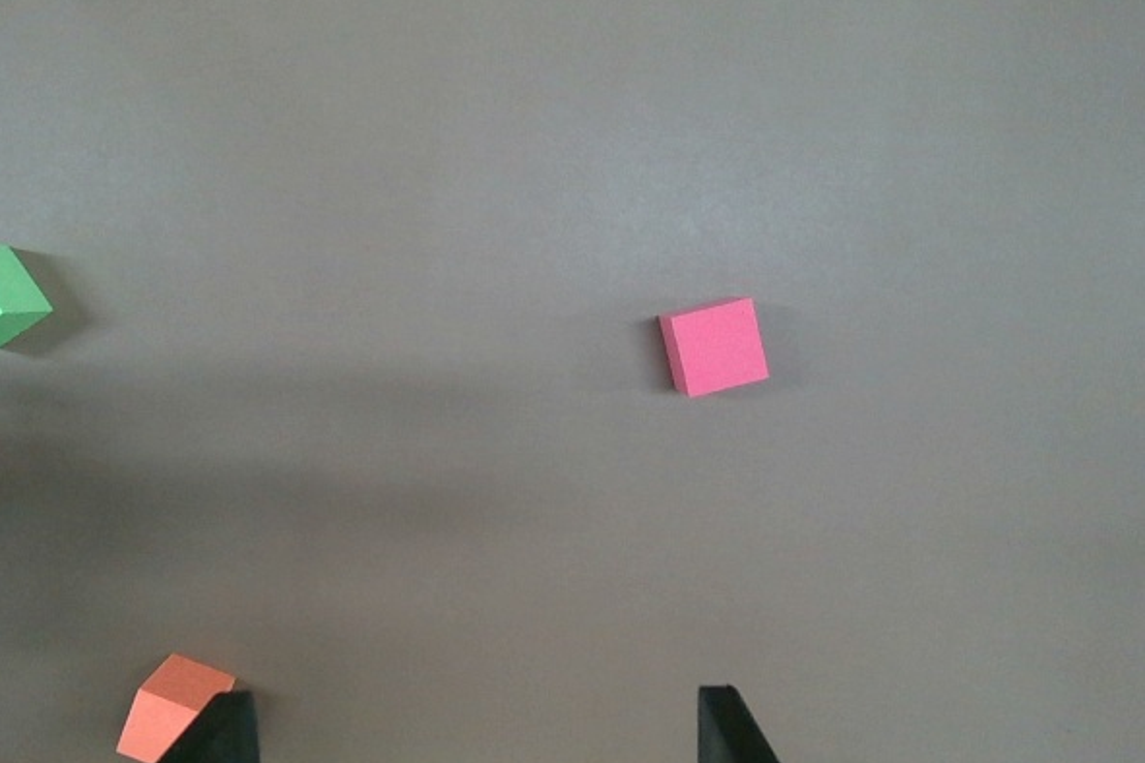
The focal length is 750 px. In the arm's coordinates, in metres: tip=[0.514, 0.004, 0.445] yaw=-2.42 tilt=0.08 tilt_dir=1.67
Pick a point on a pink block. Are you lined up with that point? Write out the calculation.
Pink block: pixel (711, 339)
Going straight down, the gripper lands at: (536, 399)
Offset right in the picture ≈ 0.129 m
Offset up in the picture ≈ 0.050 m
Picture right, in the arm's axes = (cos(yaw), sin(yaw)) = (cos(-2.42), sin(-2.42)) = (-0.751, -0.661)
Picture up, in the arm's axes = (-sin(yaw), cos(yaw)) = (0.661, -0.751)
Move = offset right × picture right + offset up × picture up = 0.129 × (-0.751, -0.661) + 0.050 × (0.661, -0.751) = (-0.064, -0.123) m
Target = tip + move = (0.514, 0.004) + (-0.064, -0.123) = (0.450, -0.119) m
Distance to move = √((-0.064)² + (-0.123)²) = 0.139 m
Lined up (within 0.02 m)? 0.139 ≥ 0.02, so no
